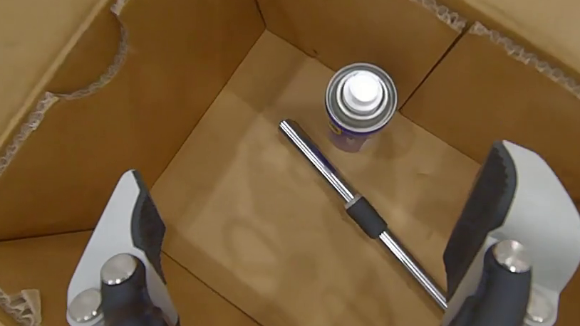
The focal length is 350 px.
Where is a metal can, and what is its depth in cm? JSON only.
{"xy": [360, 97], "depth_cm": 19.7}
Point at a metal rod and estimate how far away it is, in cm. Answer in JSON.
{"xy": [296, 136], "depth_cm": 29.2}
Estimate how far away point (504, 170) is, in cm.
8.9
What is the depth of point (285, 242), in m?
0.29
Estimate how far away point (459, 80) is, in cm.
20.0
